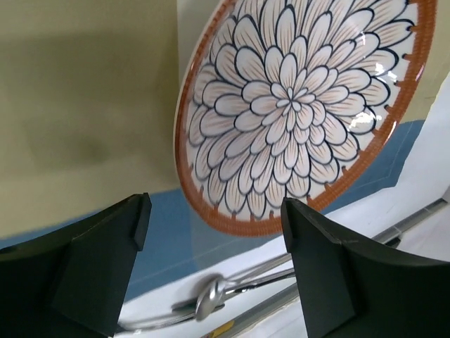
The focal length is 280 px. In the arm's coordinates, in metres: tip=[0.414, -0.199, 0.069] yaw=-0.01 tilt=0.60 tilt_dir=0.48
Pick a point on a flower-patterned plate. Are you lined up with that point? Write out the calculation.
Flower-patterned plate: pixel (299, 87)
Going straight down, the gripper lands at: (196, 181)
Offset right in the image ≈ 0.096 m
Offset up in the image ≈ 0.035 m
Image right, in the arm's axes = (cos(yaw), sin(yaw)) = (cos(-0.01), sin(-0.01)) = (1.000, -0.010)
Image up, in the arm's axes = (-sin(yaw), cos(yaw)) = (0.010, 1.000)
Move = offset right × image right + offset up × image up = 0.096 × (1.000, -0.010) + 0.035 × (0.010, 1.000) = (0.096, 0.034) m
New position = tip + move = (0.414, -0.199) + (0.096, 0.034) = (0.510, -0.165) m
Length of the move = √(0.096² + 0.034²) = 0.102 m
Lined up (within 0.02 m)? 0.102 ≥ 0.02, so no
